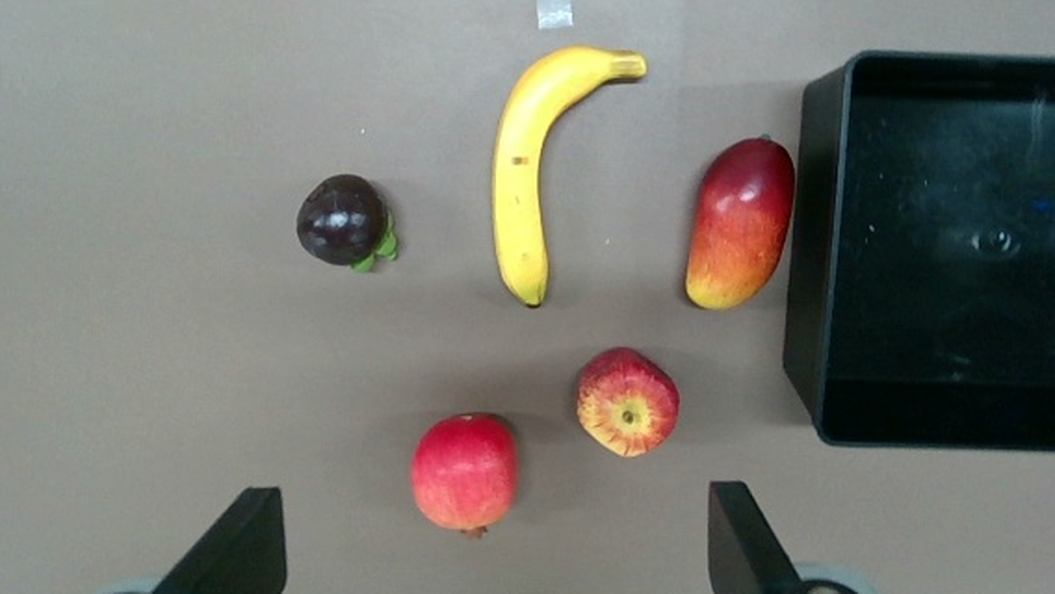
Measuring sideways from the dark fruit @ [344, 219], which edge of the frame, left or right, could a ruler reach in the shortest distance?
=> Left.
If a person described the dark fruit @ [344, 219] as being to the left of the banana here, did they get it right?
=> Yes.
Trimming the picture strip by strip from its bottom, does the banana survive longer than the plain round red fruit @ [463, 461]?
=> Yes.
